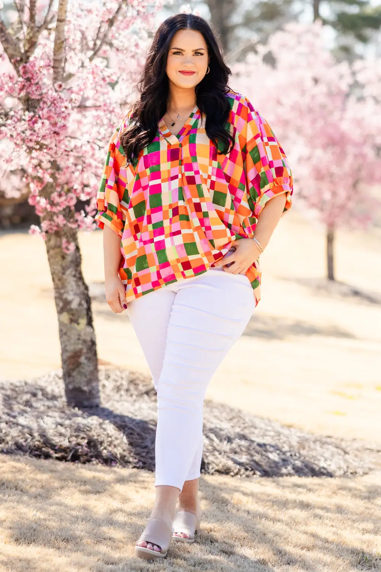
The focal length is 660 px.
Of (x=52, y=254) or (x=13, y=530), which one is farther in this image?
(x=52, y=254)

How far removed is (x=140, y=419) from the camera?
14.3 ft

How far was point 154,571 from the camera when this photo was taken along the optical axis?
222 cm

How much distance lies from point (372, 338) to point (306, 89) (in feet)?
24.4

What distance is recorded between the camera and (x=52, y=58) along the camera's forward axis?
4.40 m

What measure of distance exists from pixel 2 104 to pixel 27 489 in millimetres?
2480

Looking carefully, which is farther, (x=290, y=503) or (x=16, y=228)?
(x=16, y=228)

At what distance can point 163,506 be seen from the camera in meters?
2.33

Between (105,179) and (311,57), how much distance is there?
15.2 meters

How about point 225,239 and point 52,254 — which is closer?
point 225,239

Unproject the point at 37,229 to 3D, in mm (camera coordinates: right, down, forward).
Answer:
(-1017, -376, 4406)

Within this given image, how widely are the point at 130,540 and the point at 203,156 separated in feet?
4.85

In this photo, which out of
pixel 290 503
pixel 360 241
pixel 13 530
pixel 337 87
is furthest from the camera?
pixel 360 241

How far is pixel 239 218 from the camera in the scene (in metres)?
2.56

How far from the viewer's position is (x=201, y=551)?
247 centimetres

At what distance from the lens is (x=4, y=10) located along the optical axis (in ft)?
80.1

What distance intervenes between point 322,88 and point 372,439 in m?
12.8

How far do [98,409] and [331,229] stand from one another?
13132mm

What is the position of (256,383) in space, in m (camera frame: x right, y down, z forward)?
(0.66, 0.98, 6.67)

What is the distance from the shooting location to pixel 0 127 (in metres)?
3.79

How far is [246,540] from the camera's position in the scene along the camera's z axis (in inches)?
104

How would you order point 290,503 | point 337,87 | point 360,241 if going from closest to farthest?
point 290,503 < point 337,87 < point 360,241

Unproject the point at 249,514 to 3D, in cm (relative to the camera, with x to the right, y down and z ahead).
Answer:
(27, 103, 299)
